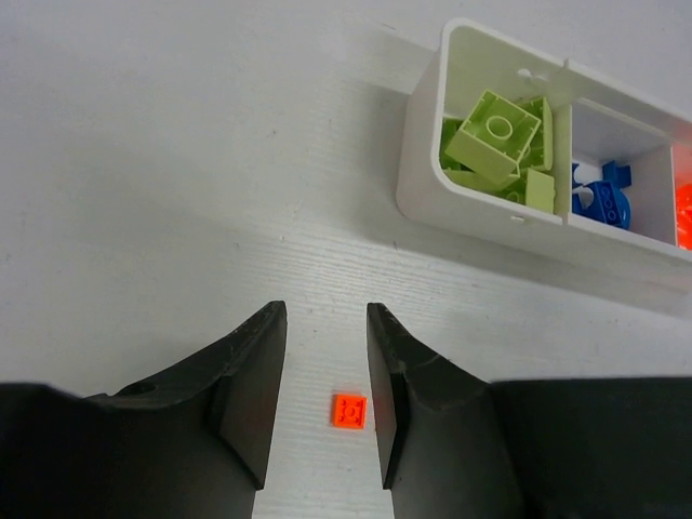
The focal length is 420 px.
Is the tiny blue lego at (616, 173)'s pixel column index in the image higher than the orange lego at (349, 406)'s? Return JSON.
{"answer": "yes"}
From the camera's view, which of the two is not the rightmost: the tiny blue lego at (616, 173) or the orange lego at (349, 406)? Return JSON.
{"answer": "the orange lego"}
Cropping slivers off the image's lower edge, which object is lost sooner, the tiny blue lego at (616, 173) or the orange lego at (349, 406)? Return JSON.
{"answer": "the orange lego"}
